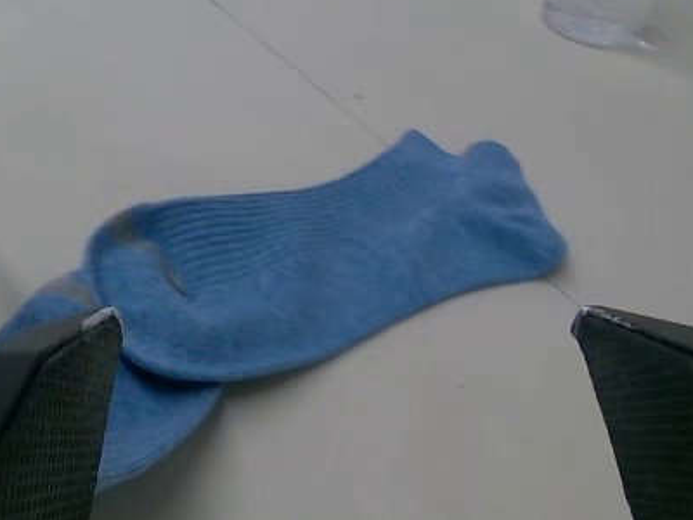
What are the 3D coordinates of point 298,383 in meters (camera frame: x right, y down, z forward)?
(-0.015, 0.039, 0.214)

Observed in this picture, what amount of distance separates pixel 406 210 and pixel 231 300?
91 millimetres

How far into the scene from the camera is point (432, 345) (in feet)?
0.777

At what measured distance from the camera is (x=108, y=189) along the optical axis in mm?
260

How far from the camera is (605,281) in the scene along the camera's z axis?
0.276 meters

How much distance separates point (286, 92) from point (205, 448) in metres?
0.197

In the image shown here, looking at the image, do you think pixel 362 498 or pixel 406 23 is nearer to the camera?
pixel 362 498

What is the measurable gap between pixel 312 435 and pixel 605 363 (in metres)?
0.122

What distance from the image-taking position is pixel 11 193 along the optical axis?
0.815 feet

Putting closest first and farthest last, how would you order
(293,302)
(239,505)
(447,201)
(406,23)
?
(239,505)
(293,302)
(447,201)
(406,23)

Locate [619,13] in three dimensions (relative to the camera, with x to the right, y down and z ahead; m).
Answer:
(0.182, -0.166, 0.464)

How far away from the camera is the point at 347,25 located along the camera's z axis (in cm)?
40.2

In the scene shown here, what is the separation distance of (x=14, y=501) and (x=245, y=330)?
0.153m

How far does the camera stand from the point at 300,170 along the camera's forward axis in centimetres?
29.0

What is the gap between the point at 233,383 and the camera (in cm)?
20.9

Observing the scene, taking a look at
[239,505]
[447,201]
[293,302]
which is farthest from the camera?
[447,201]

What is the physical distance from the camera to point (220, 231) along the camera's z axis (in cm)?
24.7

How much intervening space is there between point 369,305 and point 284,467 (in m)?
0.070

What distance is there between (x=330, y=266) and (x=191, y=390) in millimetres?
74

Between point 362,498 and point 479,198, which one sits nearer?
point 362,498

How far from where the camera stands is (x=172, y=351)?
20.3 centimetres

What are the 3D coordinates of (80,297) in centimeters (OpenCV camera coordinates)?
(-8.6, 1.2, 21.1)

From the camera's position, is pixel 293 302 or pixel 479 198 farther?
pixel 479 198
